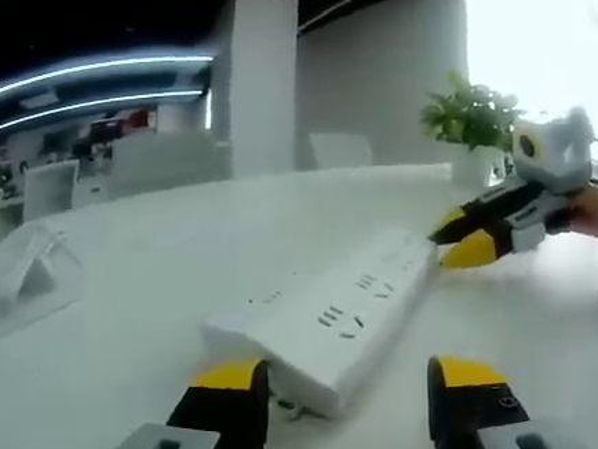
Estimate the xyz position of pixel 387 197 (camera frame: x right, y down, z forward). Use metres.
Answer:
(0.195, -0.060, 0.621)

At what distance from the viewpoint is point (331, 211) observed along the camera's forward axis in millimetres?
513

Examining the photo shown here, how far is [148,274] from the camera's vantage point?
0.277m

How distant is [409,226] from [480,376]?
13.55 inches

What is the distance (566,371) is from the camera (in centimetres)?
10.1

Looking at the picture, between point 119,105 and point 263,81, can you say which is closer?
point 263,81

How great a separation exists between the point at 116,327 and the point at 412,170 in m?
1.260

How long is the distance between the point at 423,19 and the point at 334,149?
5.060 ft

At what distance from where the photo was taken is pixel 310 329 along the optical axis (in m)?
0.135

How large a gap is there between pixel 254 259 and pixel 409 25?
246.0 centimetres

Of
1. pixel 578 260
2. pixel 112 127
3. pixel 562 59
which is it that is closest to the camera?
pixel 578 260

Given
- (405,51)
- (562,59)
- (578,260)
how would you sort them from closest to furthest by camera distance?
(578,260)
(562,59)
(405,51)

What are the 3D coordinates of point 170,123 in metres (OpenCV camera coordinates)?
(-2.013, -1.514, 3.969)

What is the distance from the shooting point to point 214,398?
78mm

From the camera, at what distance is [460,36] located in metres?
1.566

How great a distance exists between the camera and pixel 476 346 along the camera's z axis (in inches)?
5.82

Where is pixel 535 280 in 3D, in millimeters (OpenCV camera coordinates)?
(226, 56, 211)

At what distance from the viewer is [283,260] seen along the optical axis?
304 mm

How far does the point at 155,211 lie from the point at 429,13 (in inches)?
93.30

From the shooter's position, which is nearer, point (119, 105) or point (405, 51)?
point (405, 51)

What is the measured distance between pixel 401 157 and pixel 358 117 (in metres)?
0.593

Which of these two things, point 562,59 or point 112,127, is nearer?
point 562,59

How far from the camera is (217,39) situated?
229.2cm
